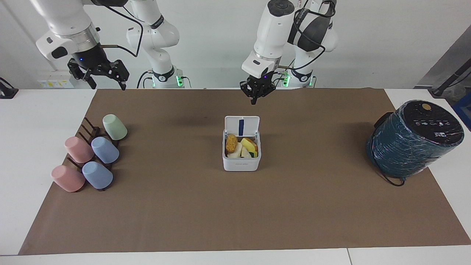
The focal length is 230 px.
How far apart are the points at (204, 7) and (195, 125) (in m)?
0.893
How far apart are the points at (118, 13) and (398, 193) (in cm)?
187.6
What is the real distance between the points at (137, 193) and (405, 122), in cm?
103.1
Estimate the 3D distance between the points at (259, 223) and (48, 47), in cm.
80.2
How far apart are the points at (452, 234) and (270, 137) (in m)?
0.761
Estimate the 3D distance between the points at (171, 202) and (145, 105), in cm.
54.8
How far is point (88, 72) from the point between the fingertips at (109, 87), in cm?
8.5
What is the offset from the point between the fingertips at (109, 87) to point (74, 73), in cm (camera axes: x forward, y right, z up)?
-6.6, -6.2, 2.6
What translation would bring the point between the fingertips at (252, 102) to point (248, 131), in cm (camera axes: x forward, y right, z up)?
8.7, -1.2, -10.9
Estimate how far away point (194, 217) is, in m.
0.840
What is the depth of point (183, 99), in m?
1.188
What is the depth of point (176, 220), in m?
0.832
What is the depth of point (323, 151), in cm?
101.7
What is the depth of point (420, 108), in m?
0.835
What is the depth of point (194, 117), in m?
1.120
